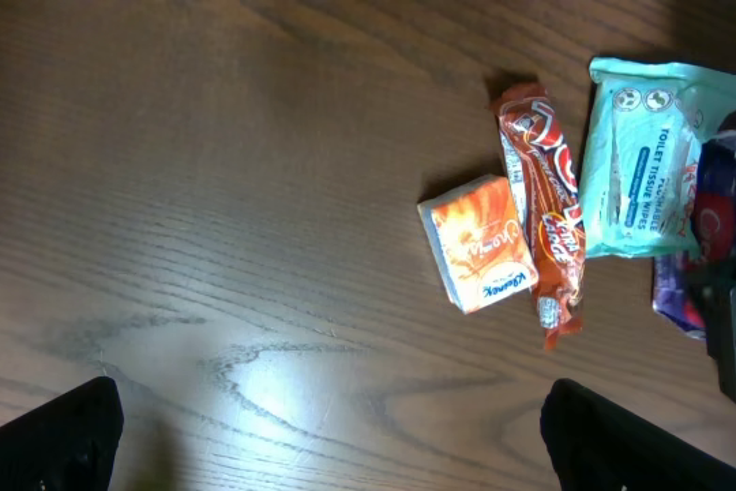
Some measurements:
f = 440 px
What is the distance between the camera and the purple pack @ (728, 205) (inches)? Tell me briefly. Measured from the camera, the purple pack @ (728, 205) is 9.8 inches away.
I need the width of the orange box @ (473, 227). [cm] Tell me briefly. The width of the orange box @ (473, 227) is 5.4 centimeters.
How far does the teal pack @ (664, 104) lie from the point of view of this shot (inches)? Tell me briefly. The range from the camera to the teal pack @ (664, 104) is 9.8 inches.
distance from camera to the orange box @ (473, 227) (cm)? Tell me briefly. The orange box @ (473, 227) sits 26.0 centimeters from the camera.
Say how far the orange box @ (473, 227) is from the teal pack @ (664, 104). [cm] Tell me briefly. Going straight from the orange box @ (473, 227) to the teal pack @ (664, 104) covers 12.7 centimeters.
